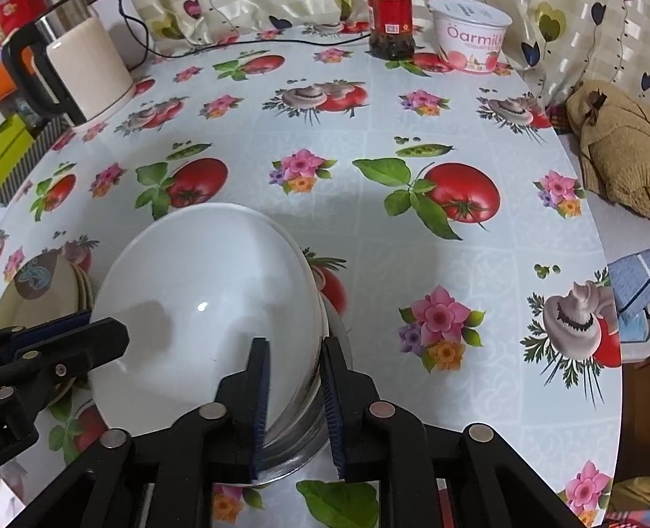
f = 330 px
Prompt: I'd like the distance from the camera to the spot at pixel (95,93). I need it in meters. Leave out the unit.
Response: 0.376

Prompt: The spot at pixel (367,285): less than 0.5 m from camera?
Response: Yes

Prompt: Compare the spot at pixel (501,453) with the spot at pixel (262,493): which one is closer to the camera?
Response: spot at pixel (501,453)

Prompt: How far into the scene is the spot at pixel (521,72), counting from the camera, in meters? Leave out the unit.
Response: 0.406

